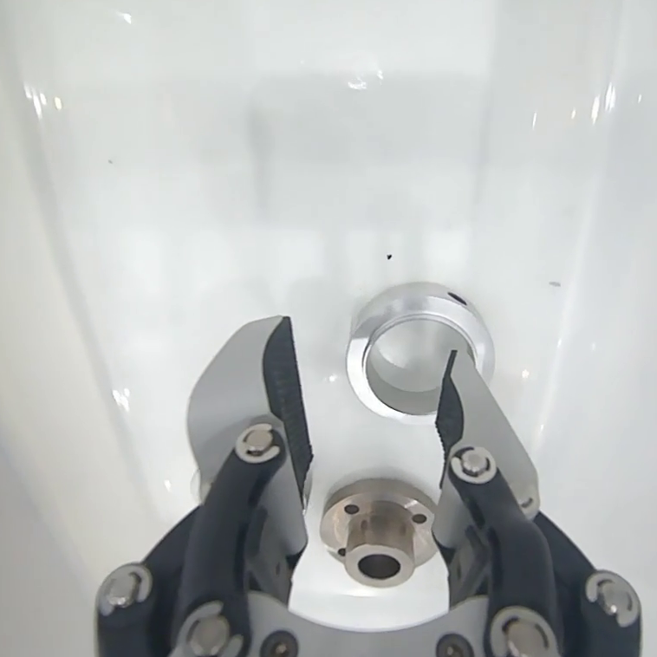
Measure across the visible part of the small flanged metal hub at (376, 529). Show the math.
True span ≈ 4.8 cm
Endpoints: (372, 478), (382, 587)
Apparent span = √((382 - 372)² + (587 - 478)²) = 109 px
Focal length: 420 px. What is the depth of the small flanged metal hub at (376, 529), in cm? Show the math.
Depth = focal length × true span / apparent span = 420 × 4.8 / 109 = 18.5 cm
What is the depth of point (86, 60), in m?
0.113
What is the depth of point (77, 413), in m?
0.175
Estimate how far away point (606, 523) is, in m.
0.189
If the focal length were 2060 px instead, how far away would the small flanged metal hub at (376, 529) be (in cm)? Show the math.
Depth = focal length × true span / apparent span = 2060 × 4.8 / 109 = 90.7 cm
